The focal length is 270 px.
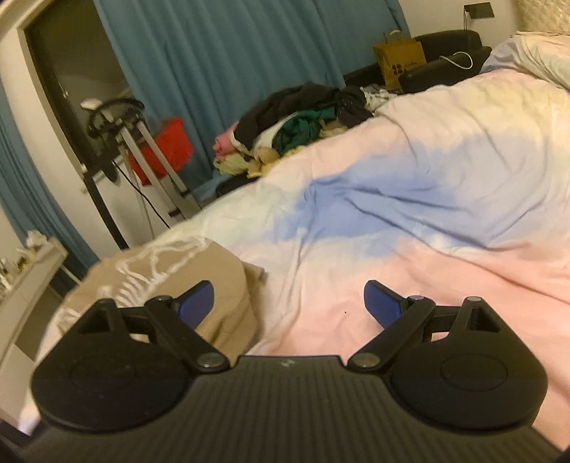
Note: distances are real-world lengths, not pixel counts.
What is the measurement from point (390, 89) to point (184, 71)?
44.45 inches

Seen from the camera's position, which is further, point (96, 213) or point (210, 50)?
point (96, 213)

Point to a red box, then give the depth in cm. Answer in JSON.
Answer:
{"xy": [167, 150], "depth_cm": 102.0}

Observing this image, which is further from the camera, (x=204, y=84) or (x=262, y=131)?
(x=204, y=84)

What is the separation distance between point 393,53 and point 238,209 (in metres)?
1.279

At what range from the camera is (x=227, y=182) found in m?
1.158

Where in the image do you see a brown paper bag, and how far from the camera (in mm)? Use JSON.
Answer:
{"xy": [399, 61], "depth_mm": 1145}

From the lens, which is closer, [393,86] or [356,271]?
[356,271]

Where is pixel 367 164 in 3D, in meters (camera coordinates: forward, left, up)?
(0.388, -0.119, 0.089)

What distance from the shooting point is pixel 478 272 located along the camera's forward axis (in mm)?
184

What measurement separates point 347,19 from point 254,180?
1.149 metres

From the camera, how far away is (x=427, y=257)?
0.227 meters

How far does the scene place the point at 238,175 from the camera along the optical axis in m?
1.175

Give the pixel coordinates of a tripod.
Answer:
(143, 150)

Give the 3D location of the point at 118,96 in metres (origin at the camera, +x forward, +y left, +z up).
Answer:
(1.273, 1.083, 0.793)

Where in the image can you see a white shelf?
[29, 285]

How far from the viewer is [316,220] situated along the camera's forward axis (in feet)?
1.127

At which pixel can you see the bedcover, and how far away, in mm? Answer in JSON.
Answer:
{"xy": [392, 214], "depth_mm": 289}

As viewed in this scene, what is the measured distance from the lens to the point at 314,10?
113.1cm

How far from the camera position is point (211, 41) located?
112.9cm

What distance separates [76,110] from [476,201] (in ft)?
6.614

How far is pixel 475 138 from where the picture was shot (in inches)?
12.68
